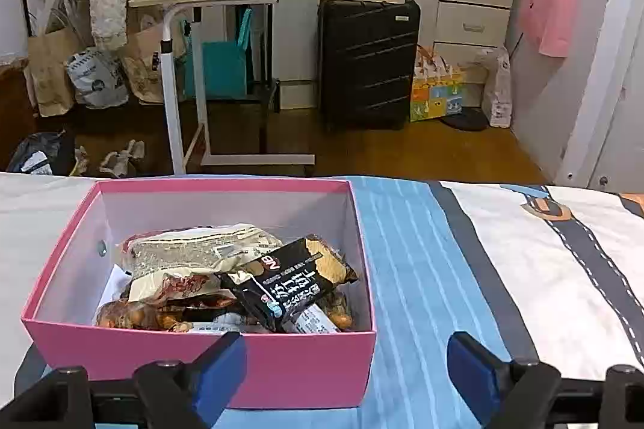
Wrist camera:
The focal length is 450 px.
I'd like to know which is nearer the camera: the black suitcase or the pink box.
the pink box
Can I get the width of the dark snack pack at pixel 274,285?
54 mm
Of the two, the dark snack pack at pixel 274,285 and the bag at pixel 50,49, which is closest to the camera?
the dark snack pack
